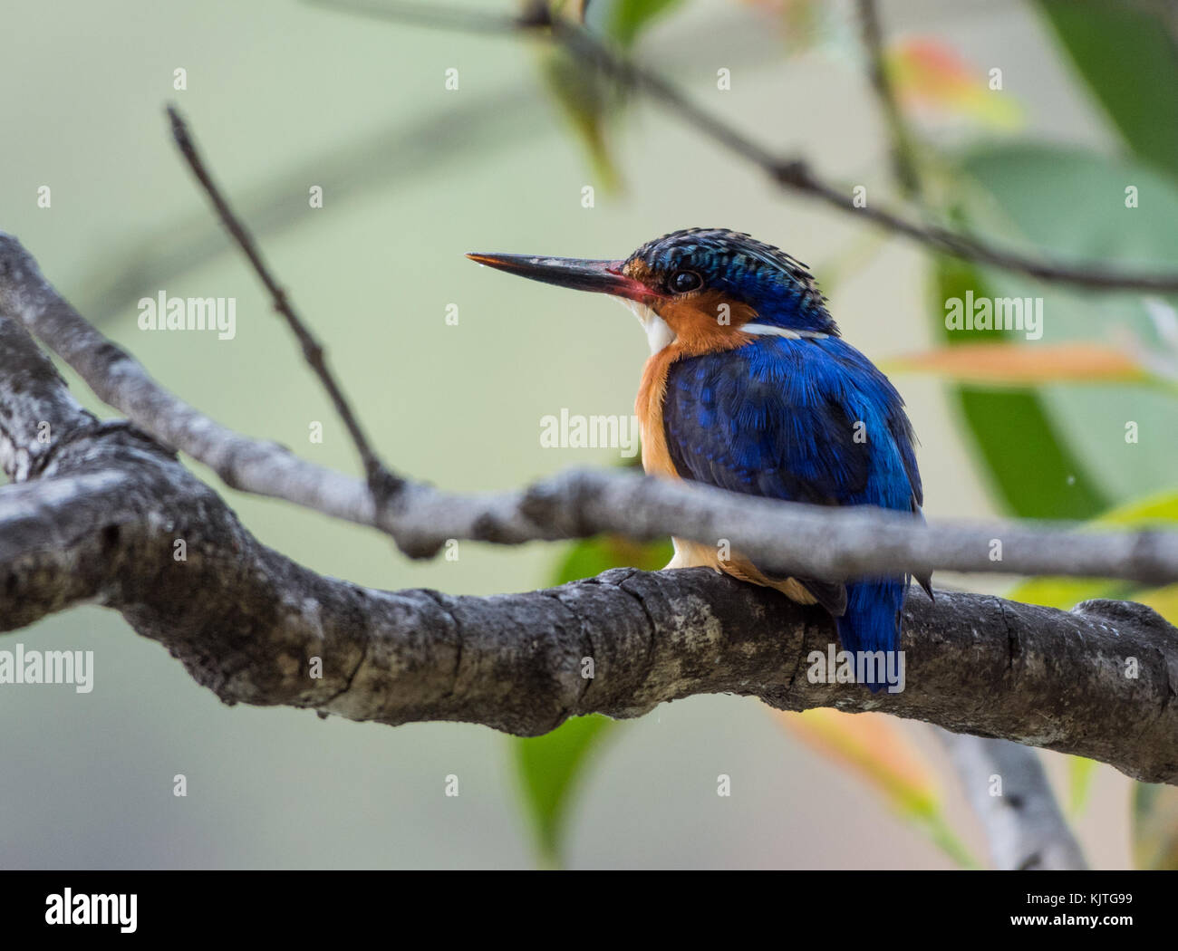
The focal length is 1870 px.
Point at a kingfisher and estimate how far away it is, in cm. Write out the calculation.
Pixel: (757, 401)
Endpoints: (643, 246), (898, 645)
Apparent size = sqrt((898 - 643)**2 + (645 - 246)**2) = 474 px
Physical size ~ 10.3 cm
Distance from the camera = focal length * physical size / apparent size = 1870 * 10.3 / 474 = 40.6 cm
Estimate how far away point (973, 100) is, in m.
0.519
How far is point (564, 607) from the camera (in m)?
0.316
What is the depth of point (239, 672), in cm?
28.0
